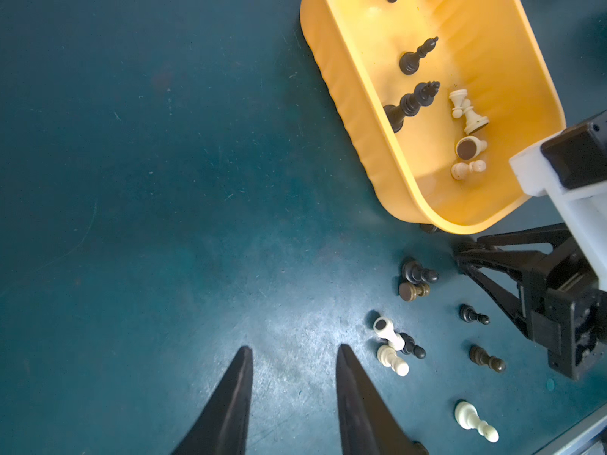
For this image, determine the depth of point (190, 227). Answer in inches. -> 7.6in
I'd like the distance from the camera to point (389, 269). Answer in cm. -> 24.1cm
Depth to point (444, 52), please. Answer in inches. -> 10.2in
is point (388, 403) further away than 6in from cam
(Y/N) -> Y
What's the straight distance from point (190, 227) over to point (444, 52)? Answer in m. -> 0.290m
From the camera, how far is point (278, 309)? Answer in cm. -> 21.0cm
